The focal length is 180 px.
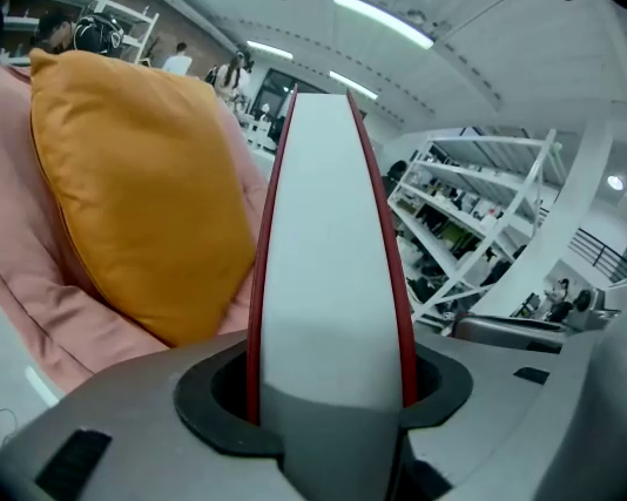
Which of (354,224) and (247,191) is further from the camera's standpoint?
(247,191)

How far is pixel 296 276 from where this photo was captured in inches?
2.87

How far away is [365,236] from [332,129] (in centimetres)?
8.0

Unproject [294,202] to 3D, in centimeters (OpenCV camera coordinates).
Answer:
(-1.0, -2.4, 8.7)

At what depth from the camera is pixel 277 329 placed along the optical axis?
0.065 metres

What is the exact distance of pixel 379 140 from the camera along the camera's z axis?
4277mm

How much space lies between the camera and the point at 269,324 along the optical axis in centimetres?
6.6

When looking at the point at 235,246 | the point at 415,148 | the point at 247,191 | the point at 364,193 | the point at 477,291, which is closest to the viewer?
the point at 364,193

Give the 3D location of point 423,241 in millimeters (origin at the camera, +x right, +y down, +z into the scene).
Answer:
(1071, -83, 1560)

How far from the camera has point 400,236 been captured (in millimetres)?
2022

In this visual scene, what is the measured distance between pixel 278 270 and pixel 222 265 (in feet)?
0.977

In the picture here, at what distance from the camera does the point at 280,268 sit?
7.5 cm

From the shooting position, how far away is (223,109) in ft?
1.254

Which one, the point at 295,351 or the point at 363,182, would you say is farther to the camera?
the point at 363,182

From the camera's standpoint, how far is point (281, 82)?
3.694 meters

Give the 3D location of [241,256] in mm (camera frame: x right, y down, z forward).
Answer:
(-170, 15, 404)

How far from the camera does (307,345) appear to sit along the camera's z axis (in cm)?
6.2

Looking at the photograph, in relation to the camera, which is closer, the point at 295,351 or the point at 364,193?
the point at 295,351

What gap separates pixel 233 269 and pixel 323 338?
1.158ft

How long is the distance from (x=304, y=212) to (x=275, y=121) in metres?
5.499

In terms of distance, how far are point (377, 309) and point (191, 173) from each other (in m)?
0.311

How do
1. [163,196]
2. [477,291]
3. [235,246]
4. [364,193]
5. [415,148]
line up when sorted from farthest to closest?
[415,148] → [477,291] → [235,246] → [163,196] → [364,193]

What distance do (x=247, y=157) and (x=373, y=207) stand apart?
50.4 cm
